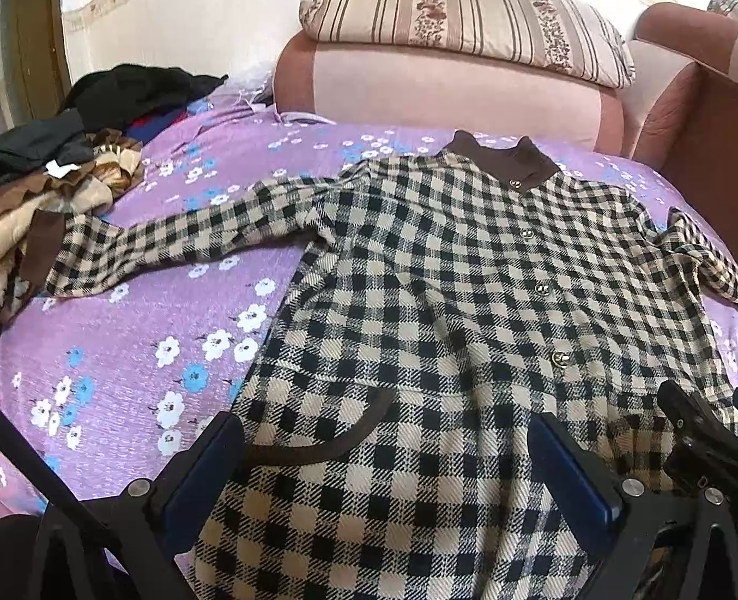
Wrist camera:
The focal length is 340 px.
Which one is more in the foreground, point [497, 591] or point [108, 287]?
point [497, 591]
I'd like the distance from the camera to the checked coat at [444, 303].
~23.8 centimeters
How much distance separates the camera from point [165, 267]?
~29.4 centimeters
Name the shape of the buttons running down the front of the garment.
Round
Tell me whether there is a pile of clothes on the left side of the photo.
Yes, there is.
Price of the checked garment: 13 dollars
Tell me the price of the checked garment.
The checked garment costs 13 dollars.
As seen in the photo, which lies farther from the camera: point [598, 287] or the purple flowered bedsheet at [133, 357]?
point [598, 287]
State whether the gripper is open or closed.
Open
